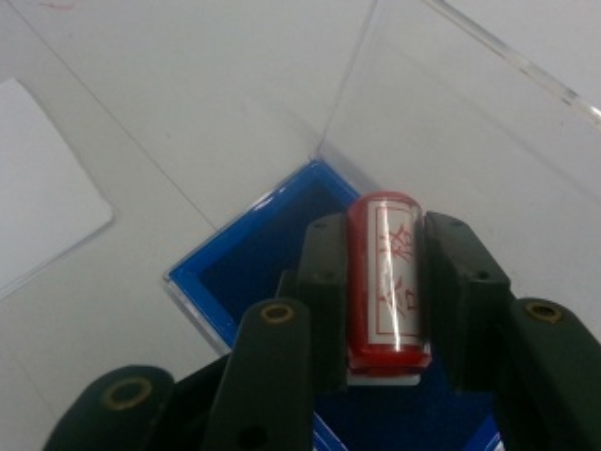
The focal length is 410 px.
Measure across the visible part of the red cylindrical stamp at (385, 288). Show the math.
Actual span ≈ 4.5 cm
Opposite edges: (380, 192), (390, 376)
Apparent span = √((390 - 380)² + (376 - 192)²) = 184 px
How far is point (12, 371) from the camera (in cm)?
15.9
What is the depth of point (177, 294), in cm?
16.1
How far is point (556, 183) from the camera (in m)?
0.211
